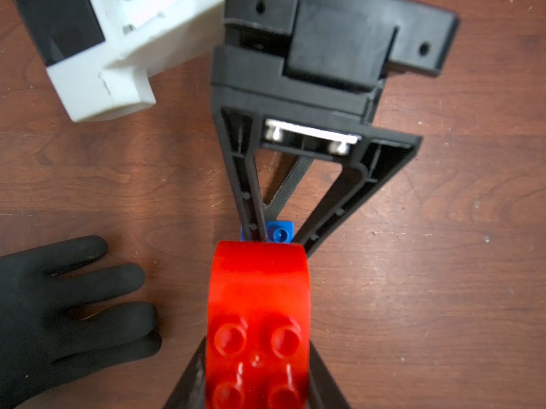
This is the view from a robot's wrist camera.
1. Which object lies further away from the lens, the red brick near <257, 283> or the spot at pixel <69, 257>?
spot at pixel <69, 257>
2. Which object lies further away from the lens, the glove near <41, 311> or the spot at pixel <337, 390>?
glove near <41, 311>
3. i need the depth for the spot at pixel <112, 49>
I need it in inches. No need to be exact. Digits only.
4
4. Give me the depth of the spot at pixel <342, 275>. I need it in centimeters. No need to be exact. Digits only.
18
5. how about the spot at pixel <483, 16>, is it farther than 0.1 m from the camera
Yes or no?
Yes.
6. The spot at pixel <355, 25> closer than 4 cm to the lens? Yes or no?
No.
